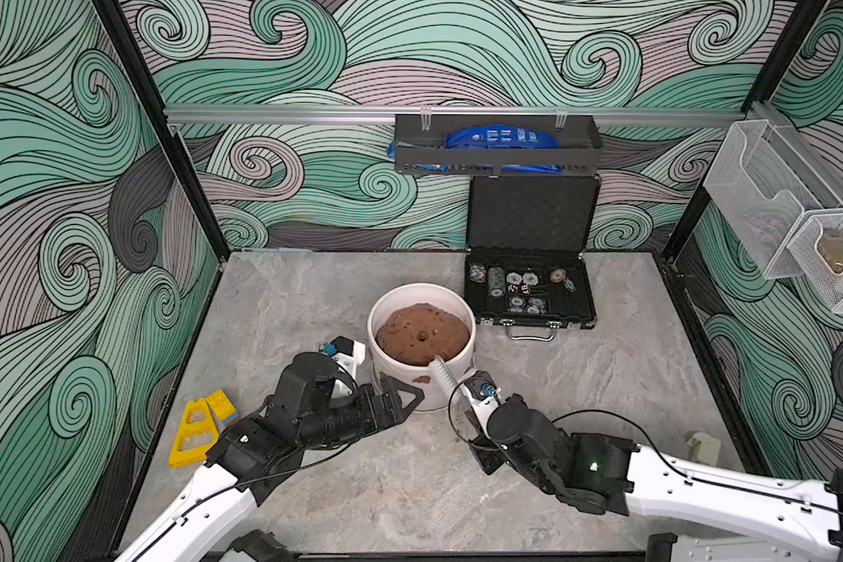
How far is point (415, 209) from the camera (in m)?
1.18
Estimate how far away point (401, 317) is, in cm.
96.6
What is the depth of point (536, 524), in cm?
81.4
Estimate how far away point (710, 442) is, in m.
0.88
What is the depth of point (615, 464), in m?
0.53
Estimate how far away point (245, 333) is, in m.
1.07
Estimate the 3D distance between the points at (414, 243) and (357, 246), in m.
0.15
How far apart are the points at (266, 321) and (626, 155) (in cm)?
90.3
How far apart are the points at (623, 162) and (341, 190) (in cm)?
66.1
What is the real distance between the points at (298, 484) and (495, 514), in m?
0.36
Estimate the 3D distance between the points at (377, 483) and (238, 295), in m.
0.58
